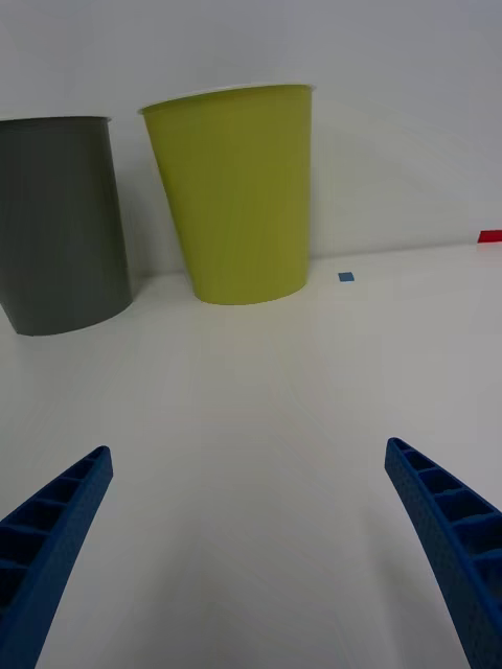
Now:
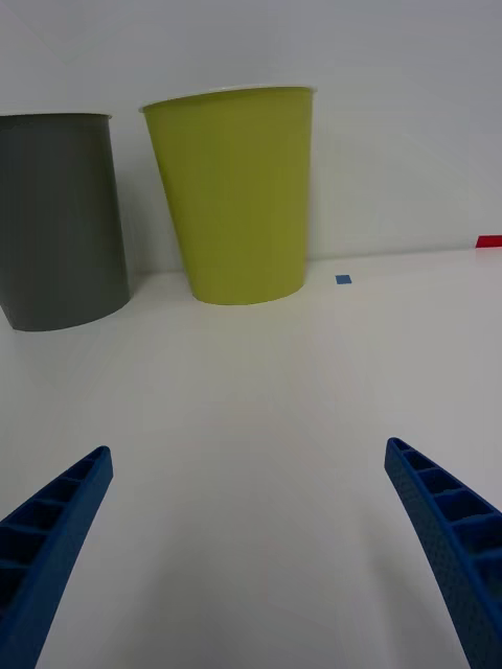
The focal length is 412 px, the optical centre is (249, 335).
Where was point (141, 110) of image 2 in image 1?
[140, 111]
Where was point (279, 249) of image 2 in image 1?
[281, 248]
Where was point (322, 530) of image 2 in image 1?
[331, 528]
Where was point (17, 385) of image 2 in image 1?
[21, 388]
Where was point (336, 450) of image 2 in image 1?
[342, 447]
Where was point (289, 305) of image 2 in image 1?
[291, 304]
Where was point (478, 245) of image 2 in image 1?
[480, 240]
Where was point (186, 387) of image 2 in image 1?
[190, 387]
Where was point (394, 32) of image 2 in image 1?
[392, 29]
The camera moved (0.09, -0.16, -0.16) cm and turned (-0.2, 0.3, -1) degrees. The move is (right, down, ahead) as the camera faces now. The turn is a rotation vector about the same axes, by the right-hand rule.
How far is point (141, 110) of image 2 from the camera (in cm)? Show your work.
Same point in image 1: (140, 111)
Lens distortion: small
Without the rotation = (140, 111) rotated by (0.2, -0.3, 1) degrees = (141, 107)
Disparity in y = 107 - 110 = -3 px, too small to triangulate
Depth by eye ≈ 45.5 cm
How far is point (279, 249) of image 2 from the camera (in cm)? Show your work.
Same point in image 1: (281, 248)
Lens distortion: small
Without the rotation = (281, 248) rotated by (0.2, -0.3, 1) degrees = (280, 247)
Disparity in y = 247 - 249 = -2 px, too small to triangulate
Depth by eye ≈ 48.3 cm
